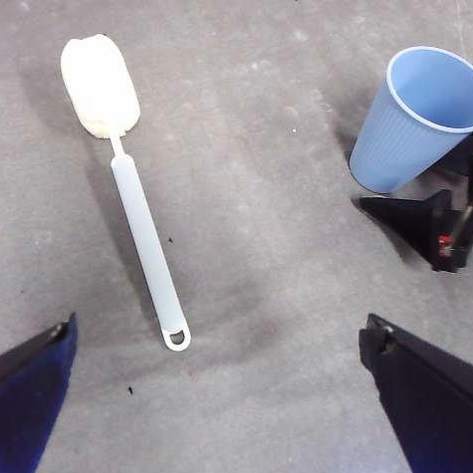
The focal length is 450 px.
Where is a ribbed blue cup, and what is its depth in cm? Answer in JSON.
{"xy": [434, 99], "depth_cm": 36.6}
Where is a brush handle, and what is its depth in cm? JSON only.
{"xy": [170, 316], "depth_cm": 33.9}
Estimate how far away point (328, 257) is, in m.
0.386
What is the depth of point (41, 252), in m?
0.356
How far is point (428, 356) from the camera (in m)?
0.090
